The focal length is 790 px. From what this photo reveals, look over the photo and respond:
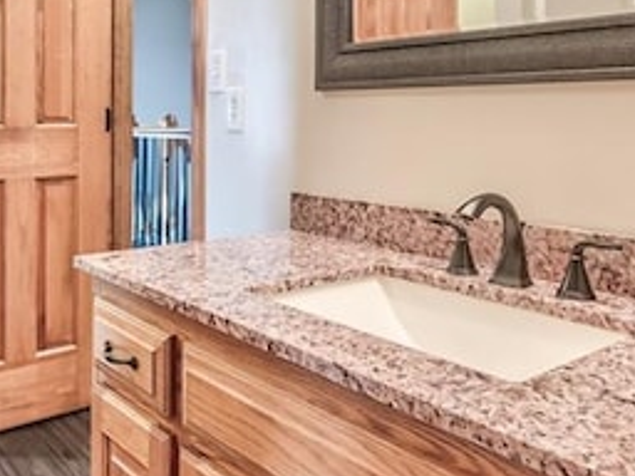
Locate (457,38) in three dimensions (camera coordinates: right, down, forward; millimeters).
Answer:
(251, -360, 1448)

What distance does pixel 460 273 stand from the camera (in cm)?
134

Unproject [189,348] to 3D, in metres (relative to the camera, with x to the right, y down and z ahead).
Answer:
(-0.19, 0.16, 1.13)

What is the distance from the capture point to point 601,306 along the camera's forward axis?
1.12 metres

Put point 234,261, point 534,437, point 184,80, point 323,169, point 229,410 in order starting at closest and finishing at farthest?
point 534,437 → point 229,410 → point 234,261 → point 323,169 → point 184,80

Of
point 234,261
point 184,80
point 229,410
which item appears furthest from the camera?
point 184,80

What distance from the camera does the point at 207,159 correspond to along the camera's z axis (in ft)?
7.21

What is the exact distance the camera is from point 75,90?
279 cm

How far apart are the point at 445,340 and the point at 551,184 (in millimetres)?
310

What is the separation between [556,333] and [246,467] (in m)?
0.48

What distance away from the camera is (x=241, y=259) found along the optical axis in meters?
1.46

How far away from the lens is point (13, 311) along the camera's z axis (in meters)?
2.68

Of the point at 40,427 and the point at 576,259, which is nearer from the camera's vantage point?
the point at 576,259

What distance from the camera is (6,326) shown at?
2661mm

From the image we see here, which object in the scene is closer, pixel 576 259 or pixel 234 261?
pixel 576 259

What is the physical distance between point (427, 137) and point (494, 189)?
0.66 feet

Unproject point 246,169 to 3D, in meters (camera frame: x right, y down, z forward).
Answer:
(-0.19, -0.18, 2.06)

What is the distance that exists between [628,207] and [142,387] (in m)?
0.80

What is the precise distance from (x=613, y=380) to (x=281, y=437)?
388 millimetres

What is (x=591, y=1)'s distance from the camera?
124 cm

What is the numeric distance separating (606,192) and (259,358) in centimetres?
61

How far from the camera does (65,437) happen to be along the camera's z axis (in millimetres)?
2664

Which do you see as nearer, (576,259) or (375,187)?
(576,259)
